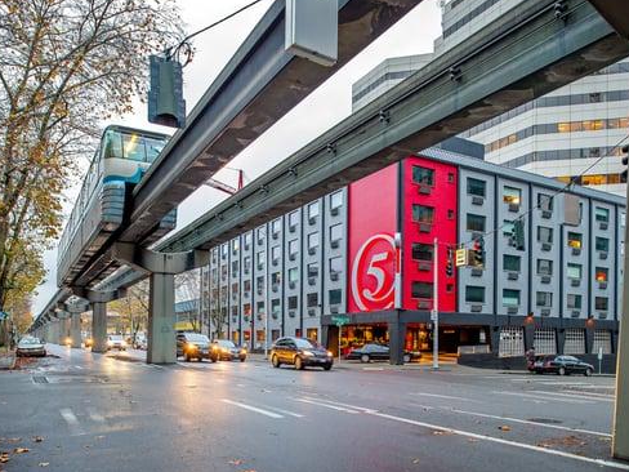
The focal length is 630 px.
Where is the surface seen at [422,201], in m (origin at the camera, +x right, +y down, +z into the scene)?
(8.19, -2.59, 47.67)

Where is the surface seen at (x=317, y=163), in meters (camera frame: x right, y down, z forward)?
(0.12, -2.50, 21.68)

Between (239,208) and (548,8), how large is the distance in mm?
20682

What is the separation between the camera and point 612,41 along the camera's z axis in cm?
1067

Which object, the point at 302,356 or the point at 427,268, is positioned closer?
the point at 302,356

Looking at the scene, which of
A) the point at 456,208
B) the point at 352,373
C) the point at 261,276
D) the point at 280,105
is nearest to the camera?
the point at 280,105

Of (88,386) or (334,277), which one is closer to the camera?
(88,386)

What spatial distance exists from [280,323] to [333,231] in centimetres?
1395

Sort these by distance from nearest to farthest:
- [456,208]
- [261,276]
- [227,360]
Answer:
[227,360] → [456,208] → [261,276]

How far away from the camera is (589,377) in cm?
3589

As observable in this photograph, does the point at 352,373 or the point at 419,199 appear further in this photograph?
the point at 419,199

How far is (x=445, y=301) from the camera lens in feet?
159

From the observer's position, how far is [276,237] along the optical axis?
66.2 metres

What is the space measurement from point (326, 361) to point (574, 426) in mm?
19903

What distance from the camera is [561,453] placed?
8091 mm

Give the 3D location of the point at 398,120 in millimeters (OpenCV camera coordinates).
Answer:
(2219, -3027, 16490)

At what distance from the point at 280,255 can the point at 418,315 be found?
22171mm

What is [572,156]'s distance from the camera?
249 ft

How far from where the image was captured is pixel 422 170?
47840mm

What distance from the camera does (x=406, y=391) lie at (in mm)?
18391

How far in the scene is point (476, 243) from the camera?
29.8 metres

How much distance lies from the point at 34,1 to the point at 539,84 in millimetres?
11855

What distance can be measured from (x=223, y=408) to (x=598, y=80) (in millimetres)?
76334
